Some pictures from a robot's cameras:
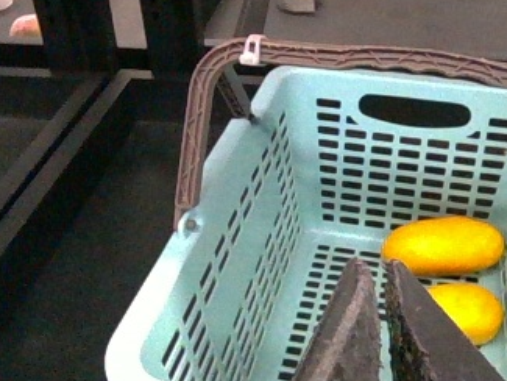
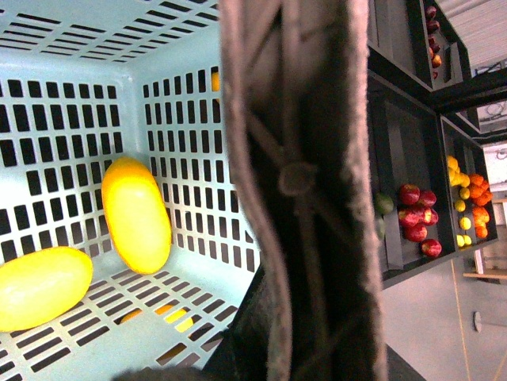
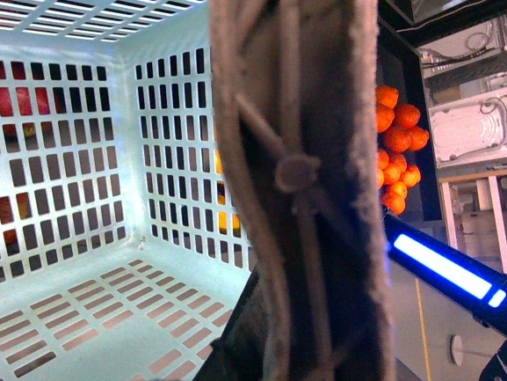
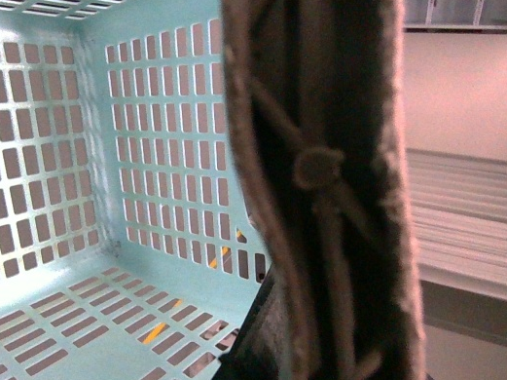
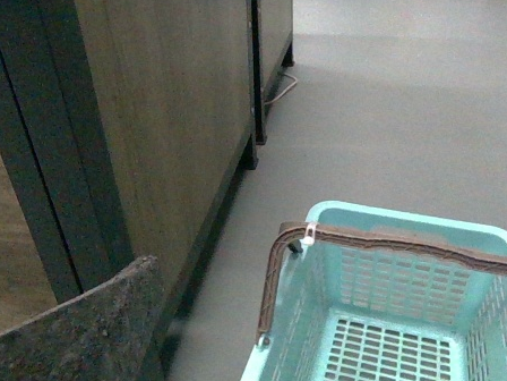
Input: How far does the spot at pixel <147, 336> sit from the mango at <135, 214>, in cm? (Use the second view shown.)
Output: 10.2 cm
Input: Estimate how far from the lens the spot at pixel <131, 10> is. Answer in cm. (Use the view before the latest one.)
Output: 26.8 cm
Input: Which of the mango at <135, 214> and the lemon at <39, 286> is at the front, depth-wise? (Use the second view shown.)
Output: the lemon
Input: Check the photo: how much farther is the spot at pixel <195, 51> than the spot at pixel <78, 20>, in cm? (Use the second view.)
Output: 5.9 cm
